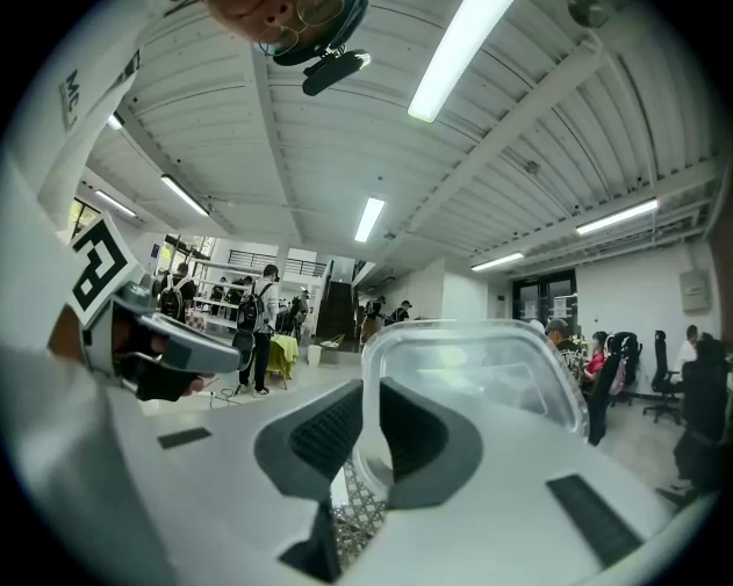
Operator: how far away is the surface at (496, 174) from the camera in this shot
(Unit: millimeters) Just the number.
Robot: 1471
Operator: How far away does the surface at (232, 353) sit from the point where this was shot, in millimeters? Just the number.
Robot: 144
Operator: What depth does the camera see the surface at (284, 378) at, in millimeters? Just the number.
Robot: 2271
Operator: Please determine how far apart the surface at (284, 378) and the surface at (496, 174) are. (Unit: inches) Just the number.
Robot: 150.3
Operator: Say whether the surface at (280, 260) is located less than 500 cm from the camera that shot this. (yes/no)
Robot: yes
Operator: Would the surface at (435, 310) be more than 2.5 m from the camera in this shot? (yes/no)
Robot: yes
